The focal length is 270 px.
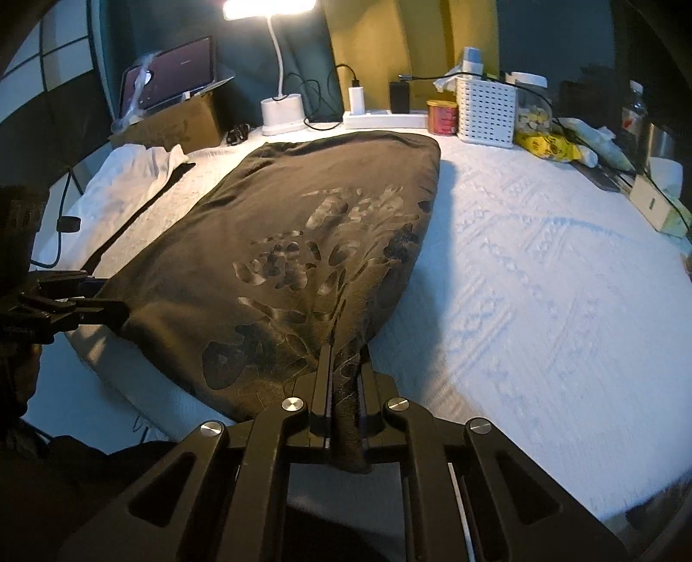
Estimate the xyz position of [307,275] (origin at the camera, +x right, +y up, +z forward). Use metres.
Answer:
(-0.022, 0.004, 0.167)

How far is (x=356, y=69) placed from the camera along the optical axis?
41.6 cm

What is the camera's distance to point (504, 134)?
1.105ft

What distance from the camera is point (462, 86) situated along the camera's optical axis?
31.2 cm

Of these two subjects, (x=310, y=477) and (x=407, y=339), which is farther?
(x=407, y=339)

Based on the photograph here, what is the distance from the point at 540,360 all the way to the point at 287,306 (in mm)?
154

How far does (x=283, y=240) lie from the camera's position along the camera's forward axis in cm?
19.3

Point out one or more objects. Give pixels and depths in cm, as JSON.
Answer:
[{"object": "cardboard box", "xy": [173, 128], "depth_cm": 42.4}]

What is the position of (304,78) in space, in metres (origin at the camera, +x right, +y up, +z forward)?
(-0.083, 0.444, 0.456)

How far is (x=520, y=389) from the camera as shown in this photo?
4.48 inches

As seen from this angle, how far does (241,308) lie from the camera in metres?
0.149

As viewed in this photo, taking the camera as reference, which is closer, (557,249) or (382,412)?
(382,412)

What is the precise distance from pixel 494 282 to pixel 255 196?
8.87 inches

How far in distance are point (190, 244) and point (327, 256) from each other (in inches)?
4.69

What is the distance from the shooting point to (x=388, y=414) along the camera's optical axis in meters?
0.074

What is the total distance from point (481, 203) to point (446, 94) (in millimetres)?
350

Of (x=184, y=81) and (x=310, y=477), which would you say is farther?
(x=184, y=81)

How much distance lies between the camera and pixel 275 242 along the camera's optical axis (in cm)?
19.2
